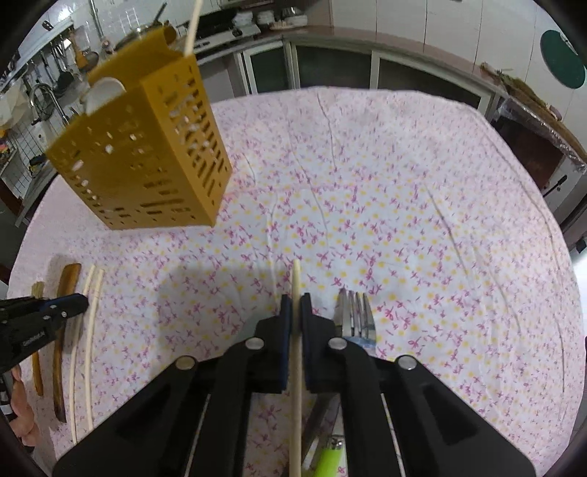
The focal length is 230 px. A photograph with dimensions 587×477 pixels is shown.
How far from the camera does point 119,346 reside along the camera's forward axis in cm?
13.1

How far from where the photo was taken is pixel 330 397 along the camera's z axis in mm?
108

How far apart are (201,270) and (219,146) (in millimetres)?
113

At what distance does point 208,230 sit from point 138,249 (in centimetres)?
7.9

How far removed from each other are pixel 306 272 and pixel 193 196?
0.100 meters

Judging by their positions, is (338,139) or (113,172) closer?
(113,172)

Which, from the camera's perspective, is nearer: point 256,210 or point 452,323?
point 452,323

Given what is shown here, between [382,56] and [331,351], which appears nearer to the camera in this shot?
[331,351]

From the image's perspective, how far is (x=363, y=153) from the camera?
0.690ft

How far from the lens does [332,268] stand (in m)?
0.152

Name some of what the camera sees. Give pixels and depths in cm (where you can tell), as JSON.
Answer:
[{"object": "yellow slotted caddy", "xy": [146, 157], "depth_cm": 12.1}, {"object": "green-handled utensil", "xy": [330, 458]}, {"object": "flowered tablecloth", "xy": [421, 219], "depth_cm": 16.4}, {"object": "metal fork", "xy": [354, 312], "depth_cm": 13.3}, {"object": "white rice spoon", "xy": [102, 91]}]

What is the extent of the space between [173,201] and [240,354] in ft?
0.451

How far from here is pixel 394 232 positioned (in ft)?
0.528

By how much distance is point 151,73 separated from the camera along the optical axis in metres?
0.082

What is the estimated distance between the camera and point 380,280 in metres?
0.143

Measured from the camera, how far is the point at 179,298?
5.97 inches

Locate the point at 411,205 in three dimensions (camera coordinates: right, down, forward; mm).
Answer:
(99, -30, 172)

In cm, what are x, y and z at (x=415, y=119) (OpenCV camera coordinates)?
(16.8, -16.8, 24.6)
